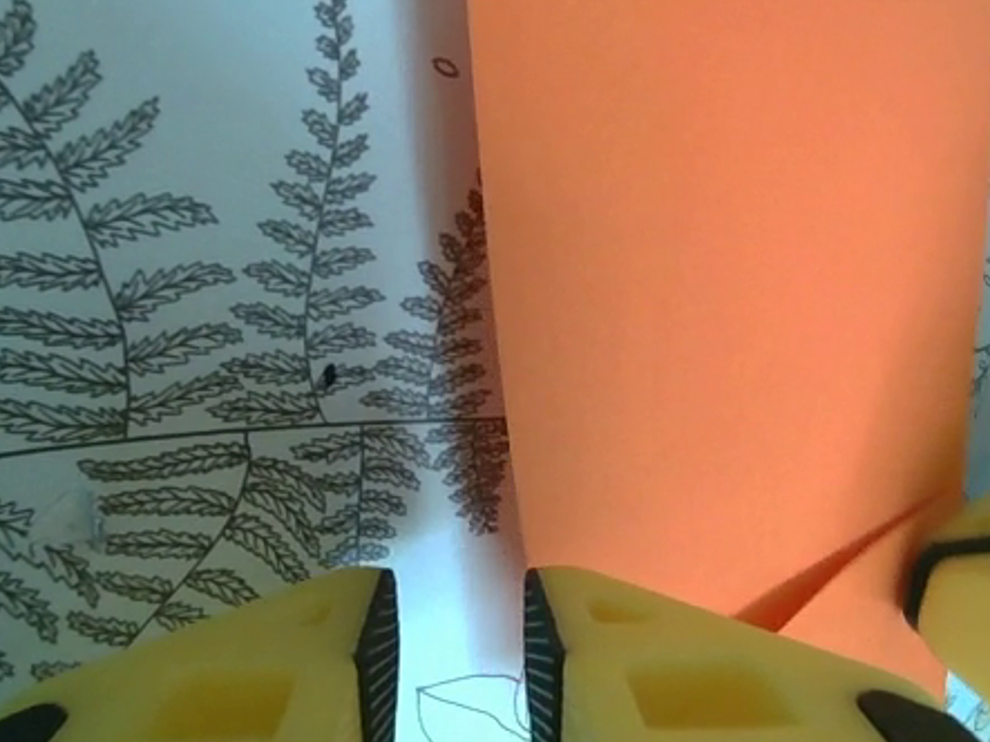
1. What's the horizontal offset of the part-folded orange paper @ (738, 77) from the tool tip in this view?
0.035 metres to the right
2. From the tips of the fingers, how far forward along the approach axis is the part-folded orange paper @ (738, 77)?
about 0.040 metres
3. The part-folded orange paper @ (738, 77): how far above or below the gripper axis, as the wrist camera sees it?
0.048 metres up
